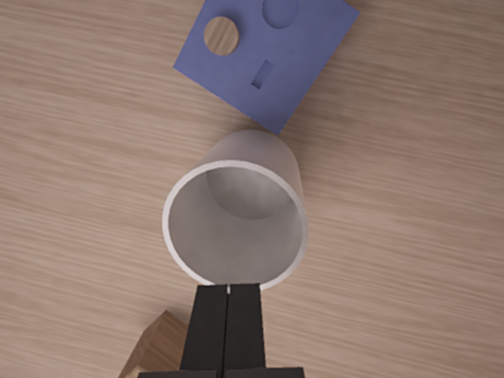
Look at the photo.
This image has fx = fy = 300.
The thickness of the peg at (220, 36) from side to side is 2.0 cm.
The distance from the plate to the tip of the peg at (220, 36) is 0.9 cm.
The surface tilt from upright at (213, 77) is 90°.
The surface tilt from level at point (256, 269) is 90°.
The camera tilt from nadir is 21°.
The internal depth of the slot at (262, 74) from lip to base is 0.4 cm.
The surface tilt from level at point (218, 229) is 90°.
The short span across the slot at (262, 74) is 0.6 cm.
